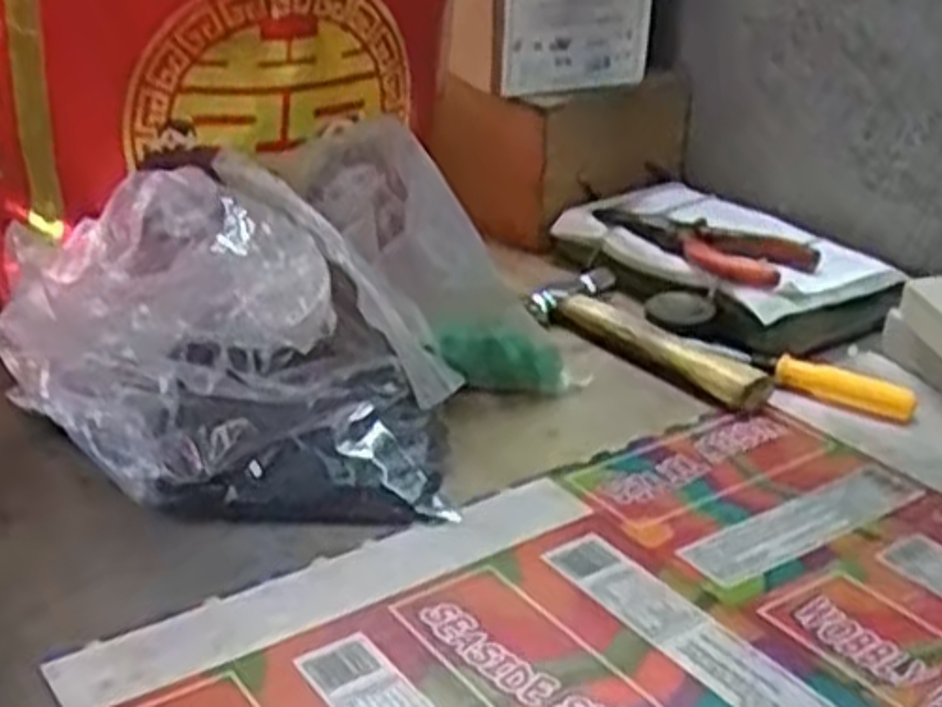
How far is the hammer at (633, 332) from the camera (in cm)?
65.6
